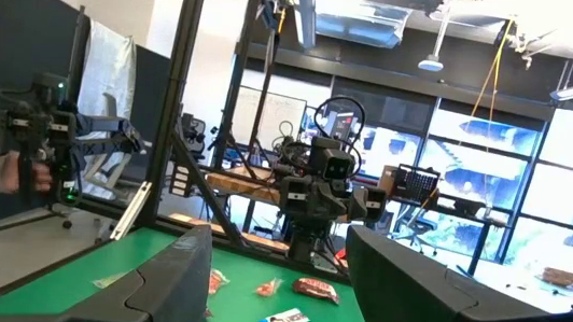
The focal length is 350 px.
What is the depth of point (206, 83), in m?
2.895
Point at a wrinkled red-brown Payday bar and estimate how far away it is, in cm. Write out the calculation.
Pixel: (307, 287)
Edges: (294, 282), (337, 295)
Span in pixels = sqrt((337 - 294)^2 + (295 - 282)^2) = 45 px
Actual span: about 8.6 cm
Depth = focal length * actual span / span in pixels = 350 * 8.6 / 45 = 66.9 cm
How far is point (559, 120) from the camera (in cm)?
338.5
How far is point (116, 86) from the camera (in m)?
2.187
